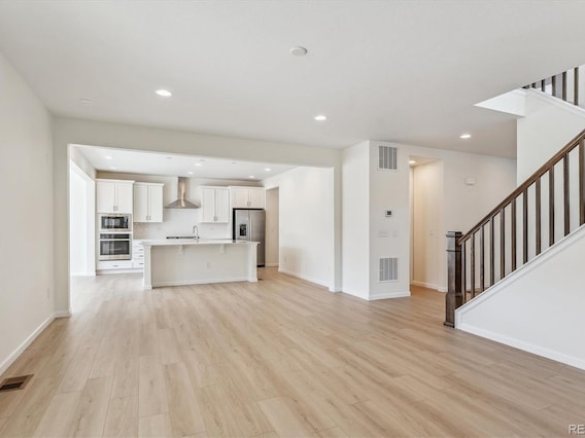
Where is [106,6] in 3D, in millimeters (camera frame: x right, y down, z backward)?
(-1221, -1401, -2246)

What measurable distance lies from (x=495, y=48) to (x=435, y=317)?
337 centimetres

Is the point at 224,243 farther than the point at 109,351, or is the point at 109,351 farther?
the point at 224,243

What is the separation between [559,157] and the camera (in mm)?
3099

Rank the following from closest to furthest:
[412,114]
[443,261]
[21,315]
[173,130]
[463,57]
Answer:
[463,57] → [21,315] → [412,114] → [173,130] → [443,261]

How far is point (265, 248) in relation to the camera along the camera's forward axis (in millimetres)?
10442

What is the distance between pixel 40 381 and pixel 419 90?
441 cm

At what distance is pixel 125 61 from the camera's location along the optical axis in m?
3.00

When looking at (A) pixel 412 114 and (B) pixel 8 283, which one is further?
(A) pixel 412 114

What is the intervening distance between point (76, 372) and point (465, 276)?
4312mm

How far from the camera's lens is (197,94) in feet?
12.2

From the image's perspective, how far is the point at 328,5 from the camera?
218 centimetres

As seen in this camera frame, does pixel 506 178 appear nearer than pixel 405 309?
No

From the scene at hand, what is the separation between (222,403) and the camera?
7.79ft

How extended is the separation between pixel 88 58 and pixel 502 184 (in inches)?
291

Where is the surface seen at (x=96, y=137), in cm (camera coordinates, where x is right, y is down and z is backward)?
(-273, -114, -477)

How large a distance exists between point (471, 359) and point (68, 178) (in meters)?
5.42

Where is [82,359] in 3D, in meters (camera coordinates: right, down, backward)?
(-1.96, 1.32, -3.22)

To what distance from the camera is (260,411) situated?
7.44ft

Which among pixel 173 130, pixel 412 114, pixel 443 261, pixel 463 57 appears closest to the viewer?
pixel 463 57

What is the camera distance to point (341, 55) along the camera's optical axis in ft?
9.23

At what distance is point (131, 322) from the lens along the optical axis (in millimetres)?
4426

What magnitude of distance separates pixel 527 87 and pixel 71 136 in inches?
244
